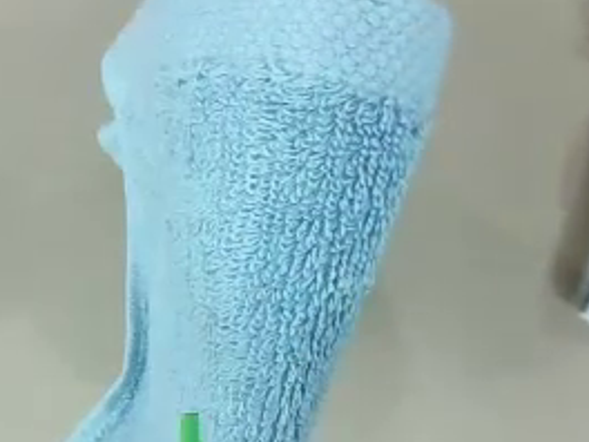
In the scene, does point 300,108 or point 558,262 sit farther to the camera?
point 558,262

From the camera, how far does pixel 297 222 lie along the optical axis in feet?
0.39

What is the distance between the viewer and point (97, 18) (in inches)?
12.30

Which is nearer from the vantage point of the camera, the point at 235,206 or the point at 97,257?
the point at 235,206

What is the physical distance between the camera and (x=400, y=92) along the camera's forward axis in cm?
11.9

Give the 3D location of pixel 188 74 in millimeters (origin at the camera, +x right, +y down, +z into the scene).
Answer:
(-16, -23, 125)

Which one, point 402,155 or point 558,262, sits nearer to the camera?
point 402,155

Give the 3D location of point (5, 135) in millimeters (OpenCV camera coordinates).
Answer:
(-119, -37, 319)

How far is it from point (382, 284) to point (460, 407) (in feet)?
0.23

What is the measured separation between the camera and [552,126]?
0.33 meters

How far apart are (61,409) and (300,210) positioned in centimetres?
26.2

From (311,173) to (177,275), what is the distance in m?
0.03

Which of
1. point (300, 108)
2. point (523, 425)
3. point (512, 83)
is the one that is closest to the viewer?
point (300, 108)

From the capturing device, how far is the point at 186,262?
0.13 metres

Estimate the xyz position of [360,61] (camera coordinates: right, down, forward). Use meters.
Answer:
(0.010, -0.023, 0.117)

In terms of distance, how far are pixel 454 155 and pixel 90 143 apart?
149mm

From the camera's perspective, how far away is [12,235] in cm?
32.8

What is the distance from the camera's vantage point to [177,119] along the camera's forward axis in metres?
0.13

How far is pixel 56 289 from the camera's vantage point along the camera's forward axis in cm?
33.3

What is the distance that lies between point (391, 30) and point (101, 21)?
22.1 cm

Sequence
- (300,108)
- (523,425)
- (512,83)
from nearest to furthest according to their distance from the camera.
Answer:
(300,108), (512,83), (523,425)

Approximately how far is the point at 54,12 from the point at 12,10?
0.02 m

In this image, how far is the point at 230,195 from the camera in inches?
4.83
